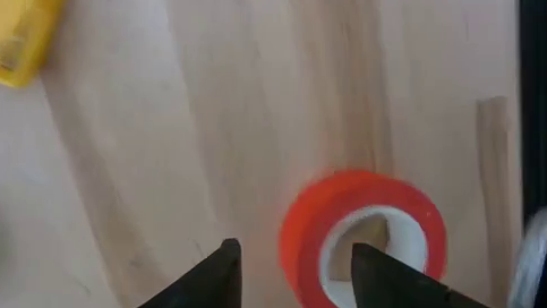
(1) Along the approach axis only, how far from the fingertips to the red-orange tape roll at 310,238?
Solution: 0.5 in
